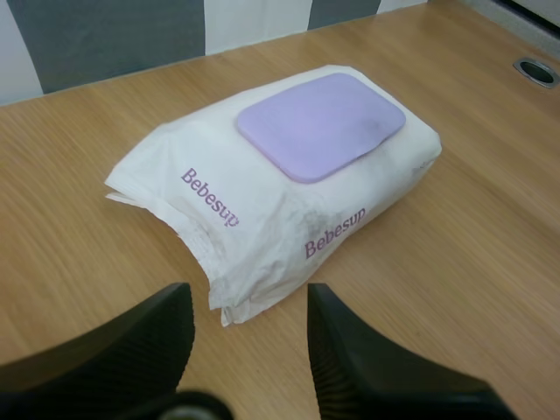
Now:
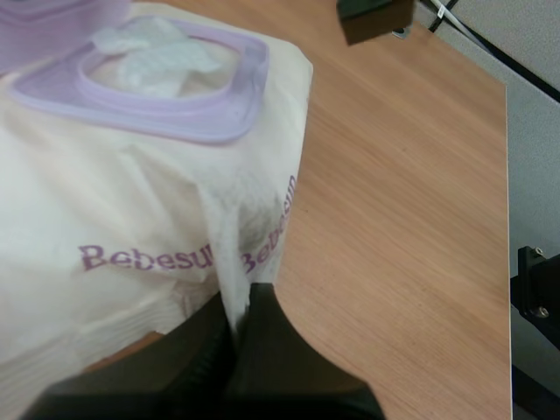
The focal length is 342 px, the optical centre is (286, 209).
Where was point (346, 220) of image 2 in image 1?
[458, 243]
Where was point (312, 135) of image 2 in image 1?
[438, 171]
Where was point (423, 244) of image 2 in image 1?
[534, 280]
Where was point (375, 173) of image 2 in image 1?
[494, 210]
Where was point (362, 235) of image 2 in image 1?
[471, 259]
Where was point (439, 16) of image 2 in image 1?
out of view
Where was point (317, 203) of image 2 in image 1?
[433, 225]
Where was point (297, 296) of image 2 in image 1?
[406, 290]
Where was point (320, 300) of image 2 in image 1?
[425, 298]
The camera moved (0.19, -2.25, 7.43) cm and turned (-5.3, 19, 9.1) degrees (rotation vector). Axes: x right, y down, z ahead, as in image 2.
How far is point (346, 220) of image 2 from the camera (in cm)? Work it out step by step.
In image 1: (458, 243)
Lens distortion: small
Without the rotation = (458, 243) rotated by (5.3, -19, -9.1) degrees = (333, 193)
Shift in y = 193 − 220 = -27 px
Pixels from centre = 193 − 209 = -16 px
Depth = (focal length × move down − pixels from centre × move ahead) / shift = (342 × (-2.25) − (-16) × 7.43) / (-27) = (-769.5 − (-118.88)) / (-27) = -650.62 / (-27) = 24.1 cm
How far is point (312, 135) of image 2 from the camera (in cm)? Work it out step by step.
In image 1: (438, 171)
Lens distortion: small
Without the rotation = (438, 171) rotated by (5.3, -19, -9.1) degrees = (308, 129)
Shift in y = 129 − 135 = -6 px, too small to triangulate
Depth ≈ 28.6 cm
